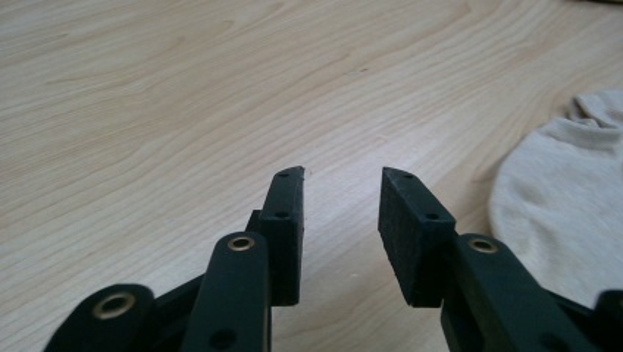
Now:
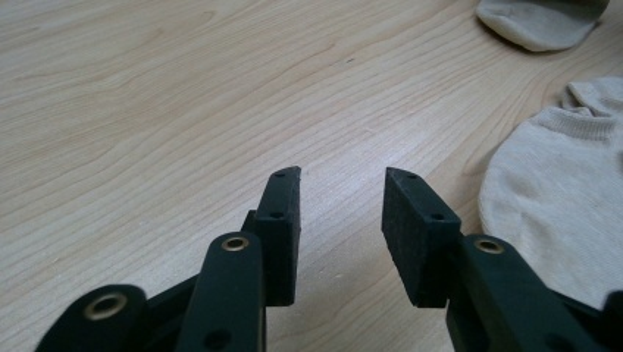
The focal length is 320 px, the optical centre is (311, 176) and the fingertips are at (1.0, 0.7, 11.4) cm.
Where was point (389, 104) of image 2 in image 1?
[402, 113]
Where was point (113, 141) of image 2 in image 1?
[138, 143]
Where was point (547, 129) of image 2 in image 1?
[554, 139]
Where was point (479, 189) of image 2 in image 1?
[489, 196]
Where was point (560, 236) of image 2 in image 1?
[567, 242]
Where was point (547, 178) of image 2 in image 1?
[554, 186]
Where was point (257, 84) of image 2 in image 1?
[275, 91]
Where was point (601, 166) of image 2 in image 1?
[608, 176]
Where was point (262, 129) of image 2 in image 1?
[280, 135]
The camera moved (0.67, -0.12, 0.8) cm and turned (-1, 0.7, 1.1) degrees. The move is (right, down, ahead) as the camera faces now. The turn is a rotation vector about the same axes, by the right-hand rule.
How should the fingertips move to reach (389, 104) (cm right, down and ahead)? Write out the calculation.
In image 1: (402, 113)
Lens distortion: small
Without the rotation = (402, 113) rotated by (1, -0.7, -1.1) degrees = (397, 106)
Shift in x = 397 - 389 = 8 px, too small to triangulate
Estimated depth ≈ 19.6 cm
Right of the camera = (x - centre x) * depth / focal length = (389 - 311) * 19.6 / 320 = 4.8 cm
Down from the camera = (y - centre y) * depth / focal length = (104 - 176) * 19.6 / 320 = -4.4 cm
Offset = (right, down, depth) - fingertips = (4.8, -4.4, 19.6) - (1.0, 0.7, 11.4) = (3.8, -5.1, 8.2) cm
Would closing now pinch that exact spot? no
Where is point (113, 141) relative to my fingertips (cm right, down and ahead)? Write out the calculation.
In image 1: (138, 143)
Lens distortion: small
Without the rotation = (138, 143) rotated by (1, -0.7, -1.1) degrees = (132, 141)
Shift in x = 132 - 113 = 19 px
Pixels from centre = 132 - 311 = -179 px
Depth = (focal length * move right - pixels from centre * move ahead) / shift = (320 * 0.67 - (-179) * 0.8) / 19 = (214.4 - (-143.2)) / 19 = 357.6 / 19 = 18.8 cm
Right of the camera = (x - centre x) * depth / focal length = (113 - 311) * 18.8 / 320 = -11.6 cm
Down from the camera = (y - centre y) * depth / focal length = (141 - 176) * 18.8 / 320 = -2.1 cm
Offset = (right, down, depth) - fingertips = (-11.6, -2.1, 18.8) - (1.0, 0.7, 11.4) = (-12.6, -2.8, 7.4) cm
Would closing now pinch that exact spot? no
